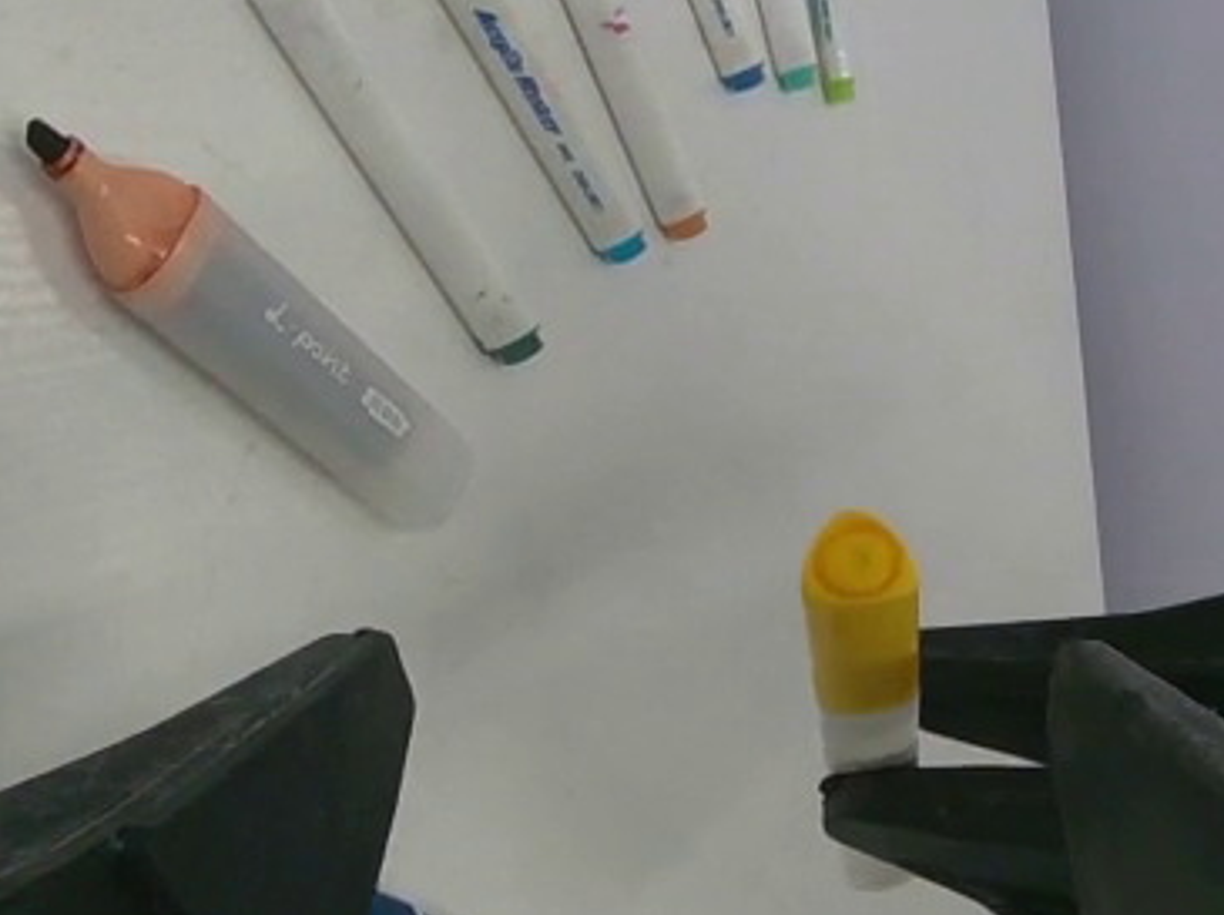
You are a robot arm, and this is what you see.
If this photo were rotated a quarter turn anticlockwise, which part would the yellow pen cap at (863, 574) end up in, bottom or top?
top
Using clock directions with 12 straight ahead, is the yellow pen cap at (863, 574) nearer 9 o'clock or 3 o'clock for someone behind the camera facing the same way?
3 o'clock
